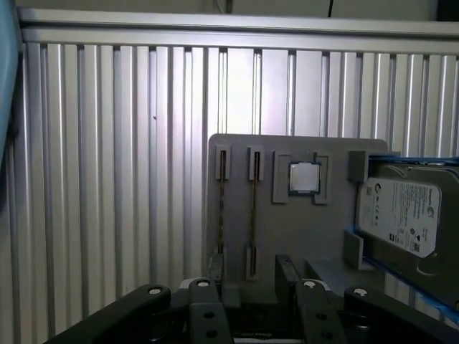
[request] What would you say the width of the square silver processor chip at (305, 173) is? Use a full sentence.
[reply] In reality, the square silver processor chip at (305, 173) is 0.032 metres wide.
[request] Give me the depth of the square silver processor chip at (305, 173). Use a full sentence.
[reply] Measured from the camera, the square silver processor chip at (305, 173) is 0.311 metres away.
